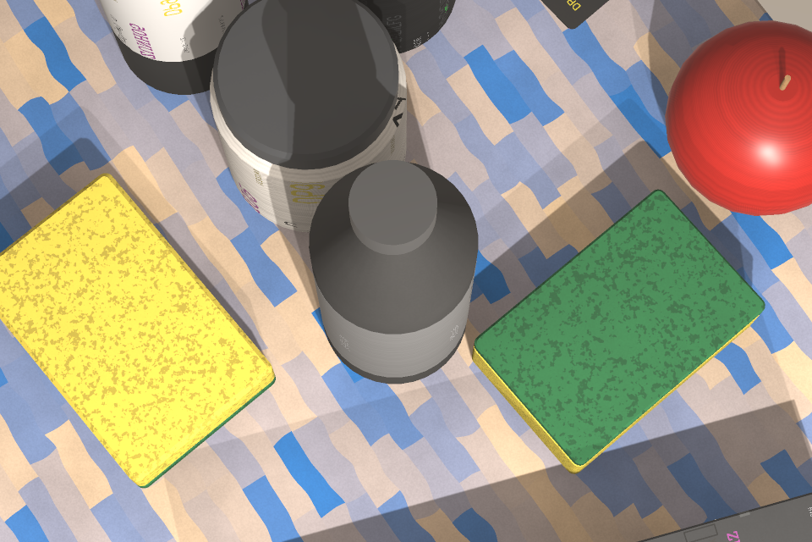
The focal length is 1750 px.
### What depth would a depth sensor at the camera report for the jar at pixel column 305, row 102 in inches? Answer in a sentence.
Seen from the camera, the jar at pixel column 305, row 102 lies at a depth of 26.4 inches.

### How much distance separates the camera from the sponge at pixel column 616, row 330 in inches? Answer in a sentence.
The sponge at pixel column 616, row 330 sits 28.2 inches from the camera.

### nearer the camera? pixel column 703, row 520 or the bottle at pixel column 393, row 269
Answer in a sentence.
In the depth comparison of pixel column 703, row 520 and the bottle at pixel column 393, row 269, the closer one is the bottle at pixel column 393, row 269.

### Give me the direct distance from pixel column 787, row 17 to pixel column 574, row 449. Answer in inches. Answer in a sentence.
Pixel column 787, row 17 and pixel column 574, row 449 sit about 39.1 inches from each other.

### Checking: how far is pixel column 465, row 520 from my camera right now in inches? Answer in a sentence.
Pixel column 465, row 520 has a depth from the camera of 28.7 inches.

